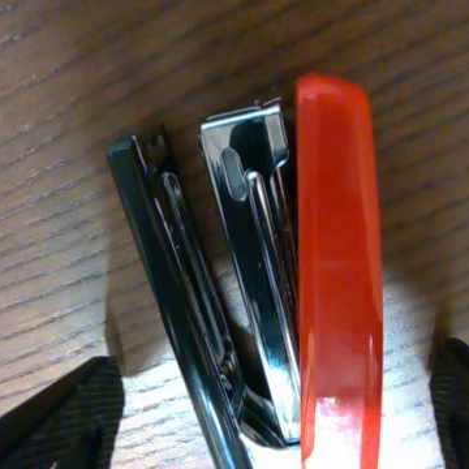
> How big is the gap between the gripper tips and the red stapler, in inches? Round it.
2 inches
